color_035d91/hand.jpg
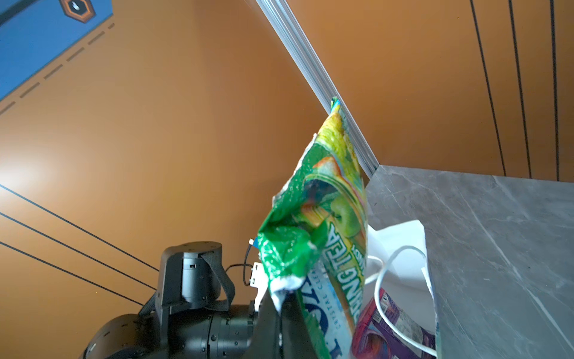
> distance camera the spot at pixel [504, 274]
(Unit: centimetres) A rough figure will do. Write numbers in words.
thirty-seven centimetres
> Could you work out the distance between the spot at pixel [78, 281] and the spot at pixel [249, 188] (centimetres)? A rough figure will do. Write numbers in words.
thirty-nine centimetres
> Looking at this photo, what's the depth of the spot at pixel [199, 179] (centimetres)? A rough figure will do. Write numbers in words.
forty-eight centimetres
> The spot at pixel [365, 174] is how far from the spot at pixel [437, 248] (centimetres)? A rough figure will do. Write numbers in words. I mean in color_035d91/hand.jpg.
thirty-four centimetres
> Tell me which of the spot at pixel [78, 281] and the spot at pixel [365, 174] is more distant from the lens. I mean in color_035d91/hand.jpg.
the spot at pixel [365, 174]
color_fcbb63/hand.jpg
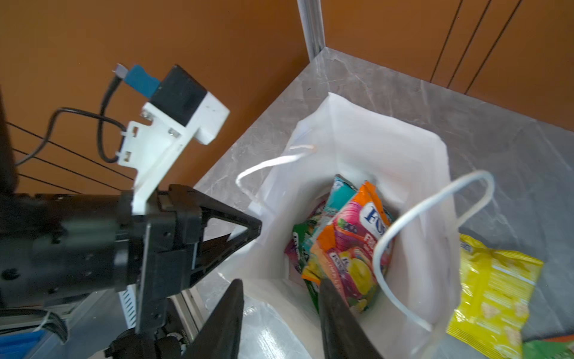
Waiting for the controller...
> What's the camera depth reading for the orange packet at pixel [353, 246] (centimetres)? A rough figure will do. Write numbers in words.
twenty-nine centimetres
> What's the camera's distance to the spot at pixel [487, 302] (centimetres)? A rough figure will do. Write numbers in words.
twenty-eight centimetres
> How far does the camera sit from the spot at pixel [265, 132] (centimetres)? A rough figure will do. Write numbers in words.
fifty-eight centimetres
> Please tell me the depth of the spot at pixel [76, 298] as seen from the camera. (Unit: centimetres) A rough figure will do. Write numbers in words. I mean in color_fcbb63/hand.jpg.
thirteen centimetres
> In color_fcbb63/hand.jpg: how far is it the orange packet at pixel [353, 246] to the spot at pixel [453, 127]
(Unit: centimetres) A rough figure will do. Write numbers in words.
thirty-four centimetres
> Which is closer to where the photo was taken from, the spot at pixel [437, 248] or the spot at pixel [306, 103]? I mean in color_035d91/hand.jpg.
the spot at pixel [437, 248]
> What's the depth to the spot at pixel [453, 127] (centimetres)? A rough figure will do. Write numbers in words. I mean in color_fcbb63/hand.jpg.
forty-two centimetres
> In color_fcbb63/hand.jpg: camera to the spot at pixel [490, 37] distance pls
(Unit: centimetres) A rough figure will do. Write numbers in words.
thirty-five centimetres
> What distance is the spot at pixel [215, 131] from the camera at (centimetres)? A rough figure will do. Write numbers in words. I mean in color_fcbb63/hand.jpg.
fifteen centimetres
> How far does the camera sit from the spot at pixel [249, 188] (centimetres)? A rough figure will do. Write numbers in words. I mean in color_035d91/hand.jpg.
fifty-five centimetres
